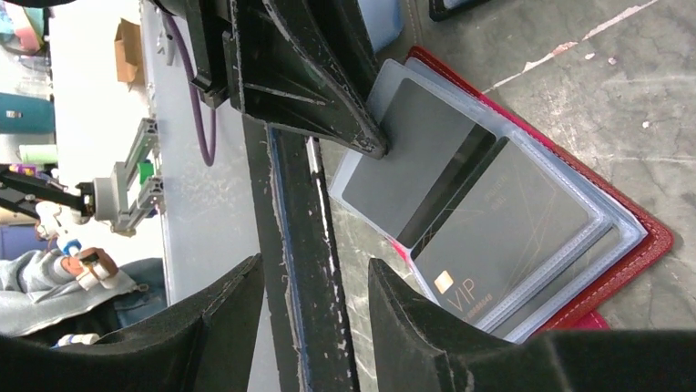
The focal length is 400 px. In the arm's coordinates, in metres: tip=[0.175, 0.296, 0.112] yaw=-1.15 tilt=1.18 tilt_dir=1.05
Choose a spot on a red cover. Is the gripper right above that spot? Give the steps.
Red cover: at (655, 245)
Where the gripper would land: (459, 251)
Gap right in the picture ~ 0.076 m
Gap up in the picture ~ 0.008 m
Picture right, in the arm's axes = (cos(yaw), sin(yaw)) = (cos(-1.15), sin(-1.15)) = (0.408, -0.913)
Picture up, in the arm's axes = (-sin(yaw), cos(yaw)) = (0.913, 0.408)
Move = gap right * picture right + gap up * picture up = 0.076 * (0.408, -0.913) + 0.008 * (0.913, 0.408) = (0.038, -0.066) m
New position = tip + move = (0.175, 0.296) + (0.038, -0.066) = (0.213, 0.230) m
Length of the move = sqrt(0.038**2 + (-0.066)**2) = 0.076 m
Lined up (within 0.02 m)? 0.076 >= 0.02, so no
